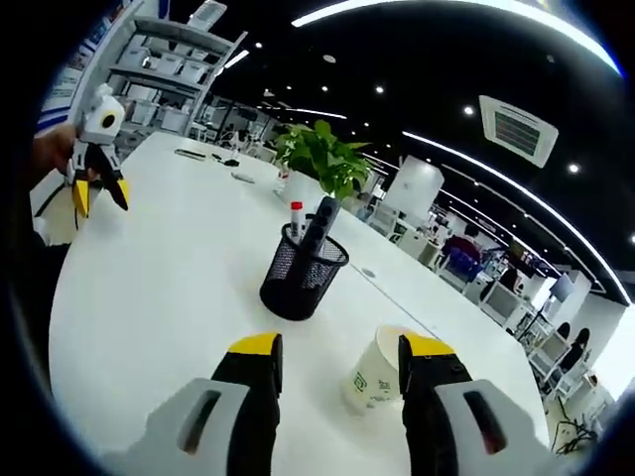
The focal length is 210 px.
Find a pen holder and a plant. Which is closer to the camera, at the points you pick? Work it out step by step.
Pen holder: at (299, 278), depth ≈ 23.0 cm
Plant: at (310, 151), depth ≈ 64.5 cm
Compare the depths: 23.0 < 64.5
Closer: pen holder
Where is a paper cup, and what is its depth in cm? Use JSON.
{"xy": [371, 384], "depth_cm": 14.8}
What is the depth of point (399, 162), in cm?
499.0
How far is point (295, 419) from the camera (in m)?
0.130
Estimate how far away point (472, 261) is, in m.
2.049
